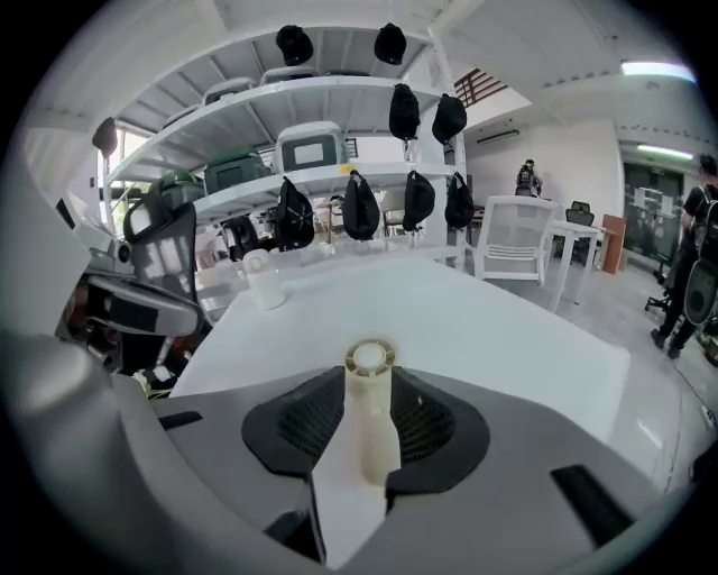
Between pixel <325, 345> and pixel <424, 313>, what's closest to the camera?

pixel <325, 345>

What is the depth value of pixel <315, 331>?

0.284 metres

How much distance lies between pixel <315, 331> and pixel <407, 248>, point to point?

0.731 metres

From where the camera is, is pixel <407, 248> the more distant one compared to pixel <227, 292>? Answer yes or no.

yes

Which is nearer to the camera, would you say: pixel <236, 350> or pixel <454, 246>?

pixel <236, 350>

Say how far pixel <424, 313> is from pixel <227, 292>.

0.811 metres

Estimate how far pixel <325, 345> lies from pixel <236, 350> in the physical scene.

0.169 metres

